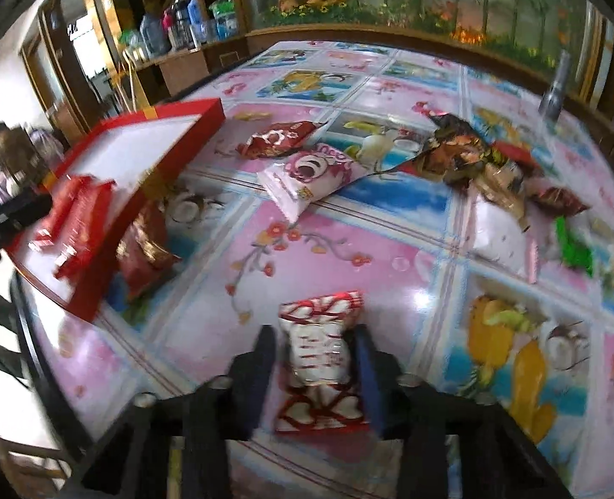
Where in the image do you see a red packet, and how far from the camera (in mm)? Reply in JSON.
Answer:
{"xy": [280, 136], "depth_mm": 193}

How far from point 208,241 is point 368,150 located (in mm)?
151

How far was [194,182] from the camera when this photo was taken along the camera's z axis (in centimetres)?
21.4

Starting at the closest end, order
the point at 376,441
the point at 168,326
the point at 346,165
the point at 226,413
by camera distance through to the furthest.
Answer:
the point at 226,413
the point at 376,441
the point at 168,326
the point at 346,165

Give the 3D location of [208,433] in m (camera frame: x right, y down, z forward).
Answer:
(-0.026, 0.047, 0.052)

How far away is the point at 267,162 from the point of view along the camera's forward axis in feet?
0.710

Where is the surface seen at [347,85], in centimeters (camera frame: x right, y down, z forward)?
(5.4, -23.0, 31.2)

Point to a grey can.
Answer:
(554, 87)

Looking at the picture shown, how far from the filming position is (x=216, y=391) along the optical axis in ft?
0.226

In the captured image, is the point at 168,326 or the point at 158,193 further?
the point at 158,193

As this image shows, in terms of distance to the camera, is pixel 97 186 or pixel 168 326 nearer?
pixel 168 326

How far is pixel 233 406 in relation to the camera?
6.7 cm

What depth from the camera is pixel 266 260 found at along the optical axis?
15.7cm

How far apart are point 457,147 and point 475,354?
14.3cm

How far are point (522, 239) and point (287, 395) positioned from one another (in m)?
0.170

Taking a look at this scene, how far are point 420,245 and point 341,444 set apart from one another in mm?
121

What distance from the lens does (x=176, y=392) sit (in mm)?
114

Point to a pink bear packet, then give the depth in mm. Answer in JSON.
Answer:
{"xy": [309, 176], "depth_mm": 167}

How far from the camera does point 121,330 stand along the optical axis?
0.138m

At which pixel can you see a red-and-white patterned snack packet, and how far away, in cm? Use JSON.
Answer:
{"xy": [320, 351], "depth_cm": 10.1}

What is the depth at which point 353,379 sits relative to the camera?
9.6 cm
